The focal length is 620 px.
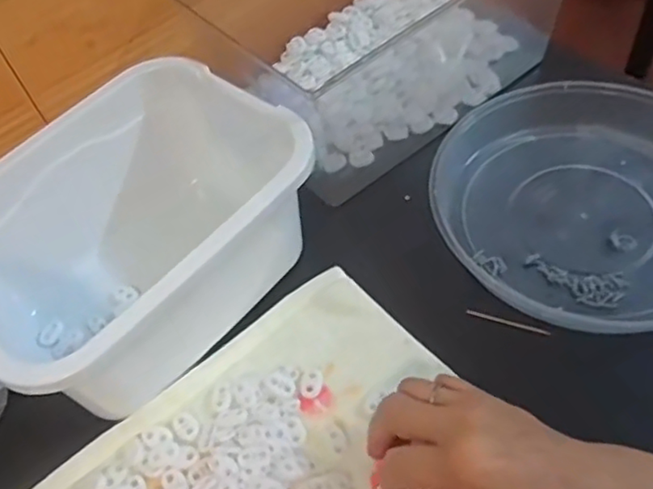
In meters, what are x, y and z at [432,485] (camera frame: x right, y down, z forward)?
(0.056, 0.127, 0.333)

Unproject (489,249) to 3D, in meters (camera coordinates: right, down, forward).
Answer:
(0.127, 0.004, 0.496)

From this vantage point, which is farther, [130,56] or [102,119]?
[130,56]

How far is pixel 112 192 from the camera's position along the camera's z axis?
52.0 centimetres

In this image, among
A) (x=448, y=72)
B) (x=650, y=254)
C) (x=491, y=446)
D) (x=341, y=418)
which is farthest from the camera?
(x=448, y=72)

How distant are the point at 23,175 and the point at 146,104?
0.115 metres

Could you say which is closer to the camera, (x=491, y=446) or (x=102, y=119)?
(x=491, y=446)

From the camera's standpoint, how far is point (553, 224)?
0.507m

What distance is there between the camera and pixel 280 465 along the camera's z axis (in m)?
0.399

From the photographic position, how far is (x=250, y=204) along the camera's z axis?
1.307 ft

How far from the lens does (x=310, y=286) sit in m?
0.490

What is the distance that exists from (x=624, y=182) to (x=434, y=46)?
0.221m

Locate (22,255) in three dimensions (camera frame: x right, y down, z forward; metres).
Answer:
(-0.233, 0.008, 0.465)

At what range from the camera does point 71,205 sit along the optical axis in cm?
49.6

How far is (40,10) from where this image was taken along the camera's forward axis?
1.568 ft

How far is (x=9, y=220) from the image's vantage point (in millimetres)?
455

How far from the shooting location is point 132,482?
40.9 centimetres

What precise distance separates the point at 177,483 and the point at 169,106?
30.2 cm

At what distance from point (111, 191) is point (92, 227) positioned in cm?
3.4

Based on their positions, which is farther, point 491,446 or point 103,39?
point 103,39

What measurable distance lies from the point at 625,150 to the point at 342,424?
1.106ft

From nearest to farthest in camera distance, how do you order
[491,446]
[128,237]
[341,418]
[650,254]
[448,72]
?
[491,446]
[341,418]
[650,254]
[128,237]
[448,72]

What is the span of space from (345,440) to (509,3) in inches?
18.03
